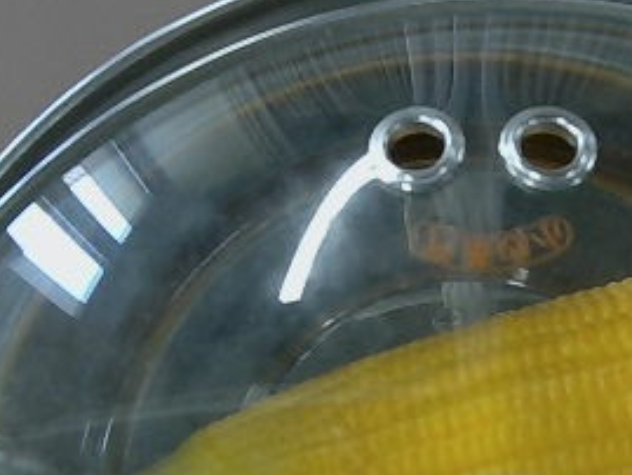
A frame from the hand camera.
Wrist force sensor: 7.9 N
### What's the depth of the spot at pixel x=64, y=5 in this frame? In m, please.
Around 0.361 m

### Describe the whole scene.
A clear, glossy, curved surface that looks like a glass lid fills most of the view, with bright white reflections on it. Metal-rimmed openings and a faint orange marking appear toward the upper right. A bumpy piece of corn lies across the lower right, and a plain grey-brown area shows in the top left corner.

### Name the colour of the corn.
Yellow

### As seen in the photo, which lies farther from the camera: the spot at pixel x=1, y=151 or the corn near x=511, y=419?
The spot at pixel x=1, y=151

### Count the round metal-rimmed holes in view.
There are two round metal-rimmed holes.

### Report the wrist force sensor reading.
The wrist force sensor reads 7.9 N.

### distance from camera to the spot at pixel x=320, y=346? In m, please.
Around 0.242 m

